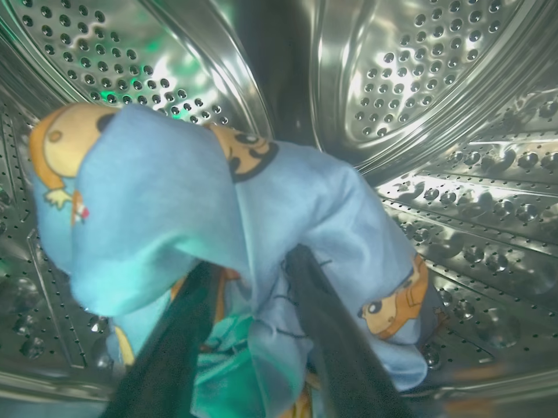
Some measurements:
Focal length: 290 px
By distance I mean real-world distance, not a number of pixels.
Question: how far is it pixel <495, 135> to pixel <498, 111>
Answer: Approx. 2.0 cm

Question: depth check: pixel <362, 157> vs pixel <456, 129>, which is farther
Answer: Pixel <362, 157>

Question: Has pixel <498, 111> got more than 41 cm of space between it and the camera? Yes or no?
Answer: No

